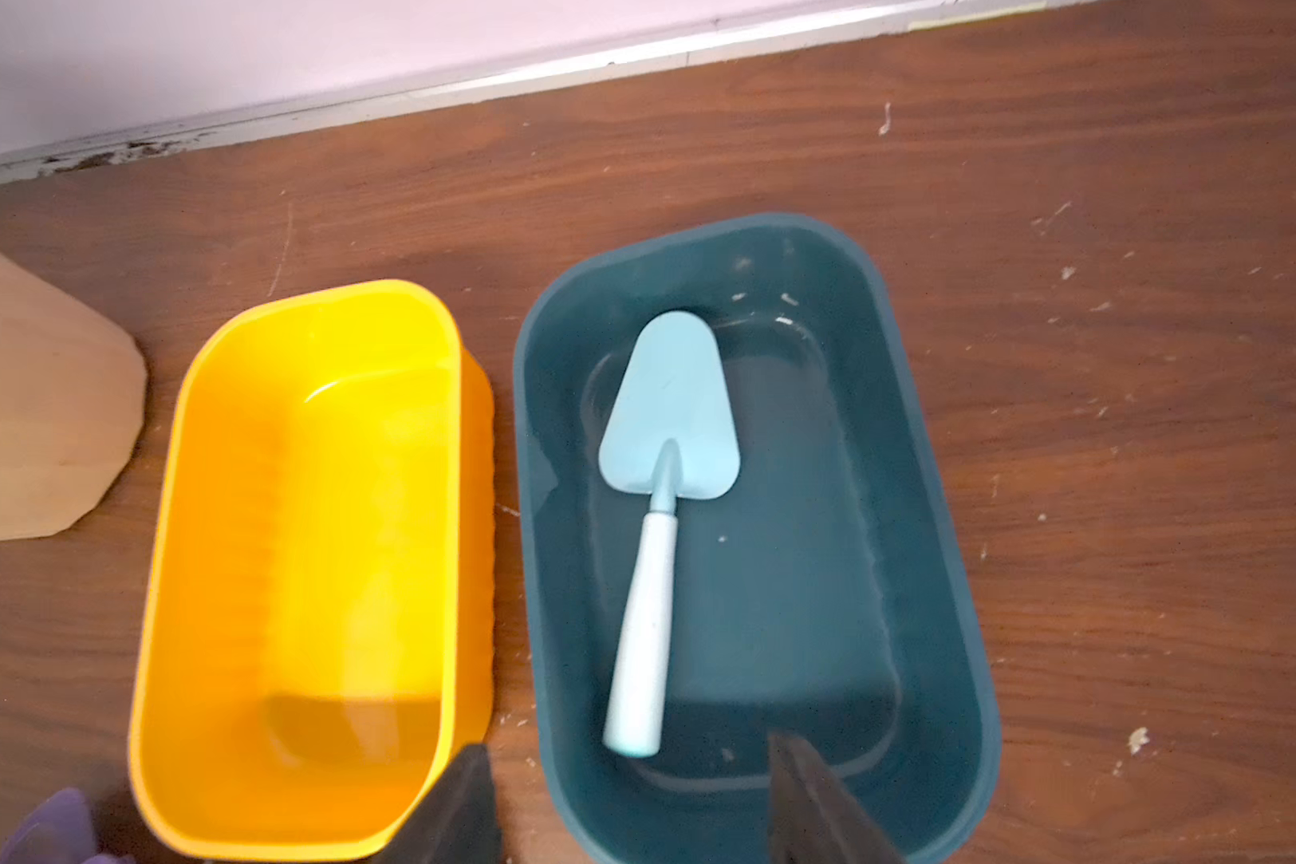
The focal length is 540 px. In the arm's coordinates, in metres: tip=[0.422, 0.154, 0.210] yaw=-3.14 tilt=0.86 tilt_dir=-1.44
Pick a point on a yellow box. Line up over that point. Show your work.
Yellow box: pixel (314, 669)
Where the gripper would land: (653, 732)
Error right in the picture ≈ -0.196 m
Error up in the picture ≈ 0.026 m
Picture right, in the arm's axes = (cos(yaw), sin(yaw)) = (cos(-3.14), sin(-3.14)) = (-1.000, -0.002)
Picture up, in the arm's axes = (-sin(yaw), cos(yaw)) = (0.002, -1.000)
Move = error right × picture right + error up × picture up = -0.196 × (-1.000, -0.002) + 0.026 × (0.002, -1.000) = (0.196, -0.026) m
Goal = tip + move = (0.422, 0.154) + (0.196, -0.026) = (0.618, 0.128) m
Length of the move = √(0.196² + (-0.026)²) = 0.198 m
Lined up already (within 0.02 m)? 0.198 ≥ 0.02, so no
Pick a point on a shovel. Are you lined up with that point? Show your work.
Shovel: pixel (671, 436)
Where the gripper would land: (653, 732)
Error right in the picture ≈ 0.014 m
Error up in the picture ≈ 0.127 m
Picture right, in the arm's axes = (cos(yaw), sin(yaw)) = (cos(-3.14), sin(-3.14)) = (-1.000, -0.002)
Picture up, in the arm's axes = (-sin(yaw), cos(yaw)) = (0.002, -1.000)
Move = error right × picture right + error up × picture up = 0.014 × (-1.000, -0.002) + 0.127 × (0.002, -1.000) = (-0.014, -0.127) m
Goal = tip + move = (0.422, 0.154) + (-0.014, -0.127) = (0.408, 0.027) m
Length of the move = √((-0.014)² + (-0.127)²) = 0.128 m
Lined up (within 0.02 m)? 0.128 ≥ 0.02, so no
